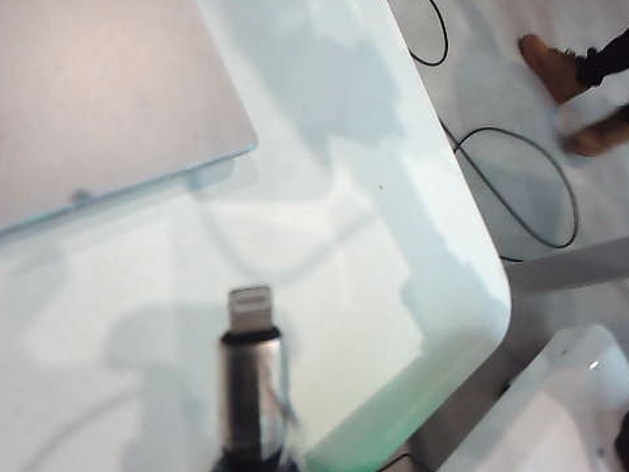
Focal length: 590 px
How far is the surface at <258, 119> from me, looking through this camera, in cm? 34.0 cm
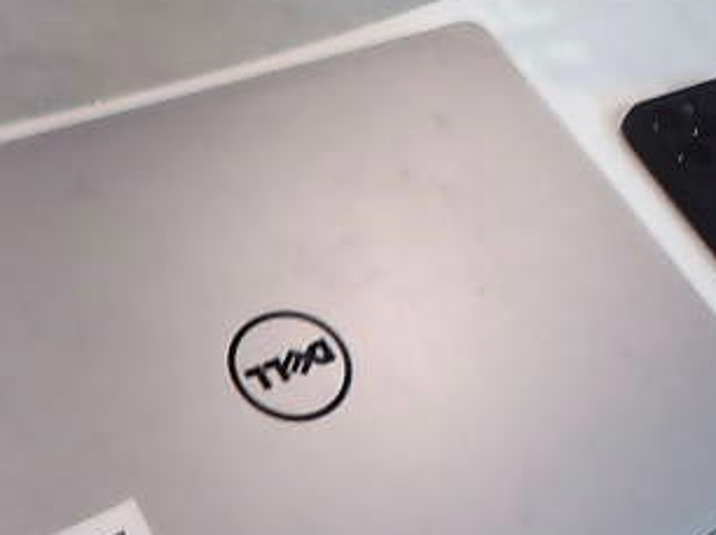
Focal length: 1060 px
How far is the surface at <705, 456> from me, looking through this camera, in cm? 36.1 cm
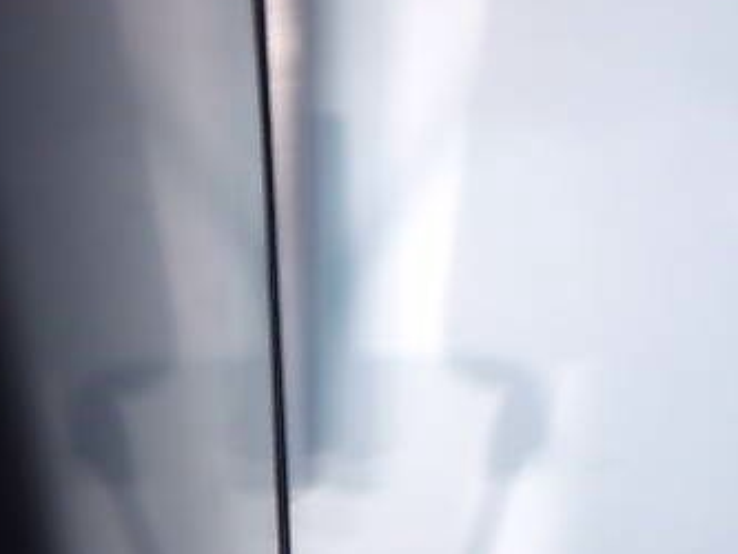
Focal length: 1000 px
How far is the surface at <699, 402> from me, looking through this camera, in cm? 19.2 cm
